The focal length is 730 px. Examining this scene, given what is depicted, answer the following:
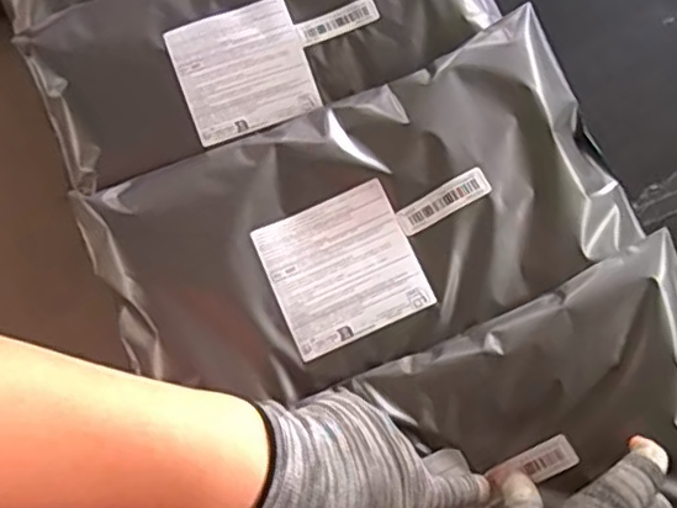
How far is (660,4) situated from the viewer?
0.682 metres

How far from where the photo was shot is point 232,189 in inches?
20.85

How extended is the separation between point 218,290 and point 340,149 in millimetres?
134

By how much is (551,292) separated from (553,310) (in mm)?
16

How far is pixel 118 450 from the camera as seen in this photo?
0.347 meters

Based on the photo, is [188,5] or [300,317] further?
[188,5]

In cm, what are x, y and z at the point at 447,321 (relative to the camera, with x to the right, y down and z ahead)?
(7.6, 4.6, 50.6)

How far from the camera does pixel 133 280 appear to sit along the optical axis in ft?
1.695

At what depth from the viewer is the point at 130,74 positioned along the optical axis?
0.569 metres

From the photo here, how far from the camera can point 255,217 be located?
1.712 feet

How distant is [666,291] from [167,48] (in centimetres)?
41.5

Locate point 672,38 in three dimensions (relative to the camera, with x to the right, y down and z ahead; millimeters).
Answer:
(318, -205, 671)

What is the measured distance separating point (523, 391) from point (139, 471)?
245mm

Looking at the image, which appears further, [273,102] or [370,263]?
[273,102]

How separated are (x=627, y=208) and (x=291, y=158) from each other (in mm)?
255

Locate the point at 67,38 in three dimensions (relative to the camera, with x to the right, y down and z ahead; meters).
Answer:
(-0.221, -0.176, 0.593)

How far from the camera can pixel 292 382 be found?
0.501m

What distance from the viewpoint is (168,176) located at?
0.555 meters

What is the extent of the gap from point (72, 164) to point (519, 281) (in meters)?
0.359

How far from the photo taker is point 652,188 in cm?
61.2

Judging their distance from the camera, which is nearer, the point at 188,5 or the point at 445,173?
the point at 445,173
